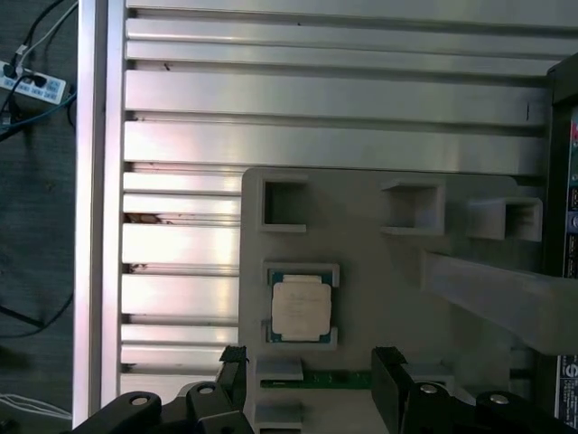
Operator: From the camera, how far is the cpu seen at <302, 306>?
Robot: 0.262 m
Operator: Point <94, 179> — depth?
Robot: 0.275 m
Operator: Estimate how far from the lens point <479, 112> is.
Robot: 0.284 m
